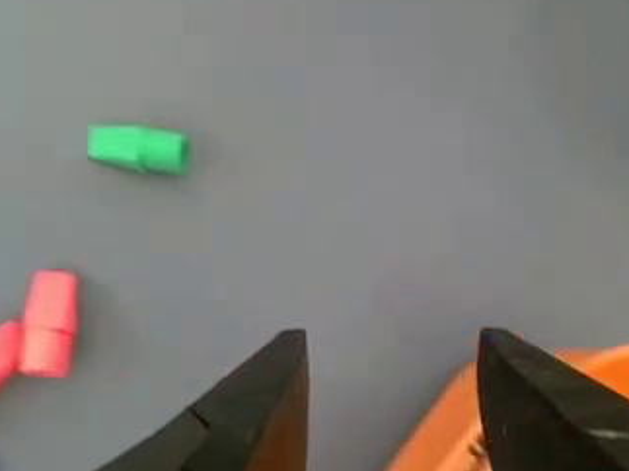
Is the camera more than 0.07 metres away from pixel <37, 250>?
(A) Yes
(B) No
A

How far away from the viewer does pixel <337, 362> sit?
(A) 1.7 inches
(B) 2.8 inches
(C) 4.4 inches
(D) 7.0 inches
D

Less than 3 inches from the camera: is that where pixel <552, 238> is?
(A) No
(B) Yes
A

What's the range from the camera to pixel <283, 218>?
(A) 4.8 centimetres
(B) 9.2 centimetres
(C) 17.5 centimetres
C

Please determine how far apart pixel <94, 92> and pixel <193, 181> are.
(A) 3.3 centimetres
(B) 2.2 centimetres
A

